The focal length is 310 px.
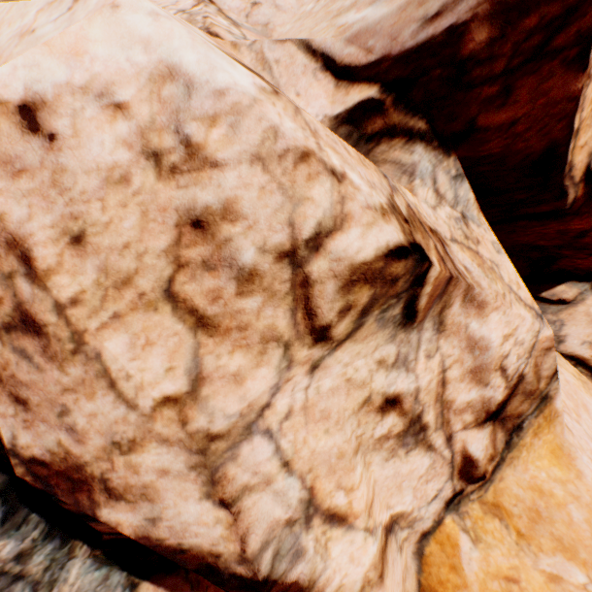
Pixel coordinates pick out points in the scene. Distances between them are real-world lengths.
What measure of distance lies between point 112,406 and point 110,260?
1748 millimetres

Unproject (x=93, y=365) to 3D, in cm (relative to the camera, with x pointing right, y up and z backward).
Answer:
(-230, -78, -357)

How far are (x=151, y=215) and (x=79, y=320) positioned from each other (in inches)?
54.9

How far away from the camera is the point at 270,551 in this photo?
4.11 meters

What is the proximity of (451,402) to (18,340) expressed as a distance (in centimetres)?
614

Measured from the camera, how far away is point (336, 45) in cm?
525

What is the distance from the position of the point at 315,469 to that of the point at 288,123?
4.41 m

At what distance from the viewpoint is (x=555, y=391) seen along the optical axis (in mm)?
6010

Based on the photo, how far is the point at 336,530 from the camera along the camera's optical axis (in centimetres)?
446

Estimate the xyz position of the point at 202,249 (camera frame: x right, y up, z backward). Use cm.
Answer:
(-102, 51, -339)

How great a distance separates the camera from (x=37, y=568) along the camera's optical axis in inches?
277

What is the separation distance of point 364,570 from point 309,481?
1.75 meters

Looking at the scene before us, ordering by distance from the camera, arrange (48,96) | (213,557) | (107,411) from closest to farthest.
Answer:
(48,96), (107,411), (213,557)

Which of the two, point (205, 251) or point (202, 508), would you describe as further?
point (202, 508)

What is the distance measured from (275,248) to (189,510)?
11.4 ft

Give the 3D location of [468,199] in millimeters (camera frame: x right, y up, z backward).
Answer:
(3198, 1795, -5691)

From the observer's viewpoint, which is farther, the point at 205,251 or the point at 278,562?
the point at 278,562

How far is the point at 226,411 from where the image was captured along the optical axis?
376 centimetres

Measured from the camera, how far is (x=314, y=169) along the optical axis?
3.42 meters

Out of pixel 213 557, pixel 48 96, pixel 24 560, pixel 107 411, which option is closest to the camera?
pixel 48 96

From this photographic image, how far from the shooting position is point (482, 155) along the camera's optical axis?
229 inches

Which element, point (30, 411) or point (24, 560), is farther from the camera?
point (24, 560)

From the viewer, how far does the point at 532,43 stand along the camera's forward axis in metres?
4.23
